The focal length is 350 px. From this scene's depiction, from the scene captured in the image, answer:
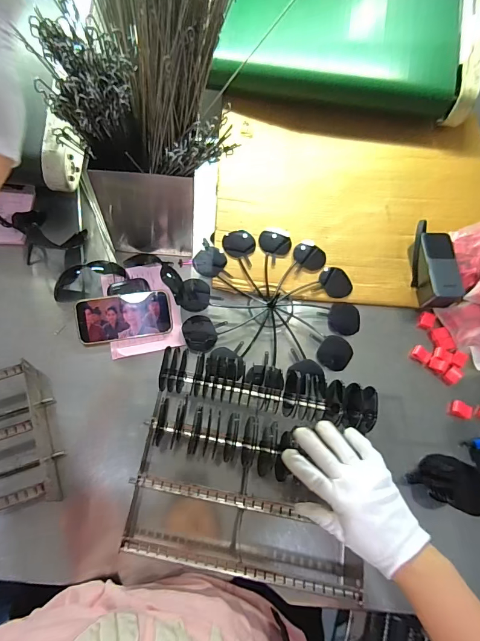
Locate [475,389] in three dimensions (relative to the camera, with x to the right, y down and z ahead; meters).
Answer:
(0.391, 0.120, 0.645)

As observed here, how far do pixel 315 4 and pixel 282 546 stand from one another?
104.2 cm

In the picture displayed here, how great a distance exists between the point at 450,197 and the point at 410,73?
0.257m

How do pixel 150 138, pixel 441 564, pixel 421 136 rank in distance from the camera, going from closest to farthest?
pixel 441 564 < pixel 150 138 < pixel 421 136

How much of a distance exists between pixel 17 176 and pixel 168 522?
0.900 m

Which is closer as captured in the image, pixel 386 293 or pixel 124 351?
pixel 124 351

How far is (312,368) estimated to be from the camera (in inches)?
24.09

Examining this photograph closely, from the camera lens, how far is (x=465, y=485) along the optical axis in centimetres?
57.9

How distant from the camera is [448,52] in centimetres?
77.1

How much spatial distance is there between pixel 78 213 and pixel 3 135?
0.447 m

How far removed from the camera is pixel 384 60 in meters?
0.773

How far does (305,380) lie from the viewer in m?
0.603

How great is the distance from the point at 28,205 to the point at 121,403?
19.40 inches

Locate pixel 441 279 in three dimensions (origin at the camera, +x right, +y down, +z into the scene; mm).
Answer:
(337, -68, 651)

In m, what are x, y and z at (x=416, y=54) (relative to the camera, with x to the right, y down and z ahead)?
(0.341, -0.529, 0.766)

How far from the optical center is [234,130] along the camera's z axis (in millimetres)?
745

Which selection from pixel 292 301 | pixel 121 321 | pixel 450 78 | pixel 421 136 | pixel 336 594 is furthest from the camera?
pixel 421 136

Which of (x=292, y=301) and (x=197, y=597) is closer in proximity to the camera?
(x=197, y=597)

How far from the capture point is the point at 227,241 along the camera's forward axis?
0.802 metres

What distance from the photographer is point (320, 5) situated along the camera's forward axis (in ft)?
2.612

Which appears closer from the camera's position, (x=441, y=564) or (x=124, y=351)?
(x=441, y=564)

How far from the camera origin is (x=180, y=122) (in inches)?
20.01

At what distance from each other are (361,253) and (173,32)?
477 millimetres
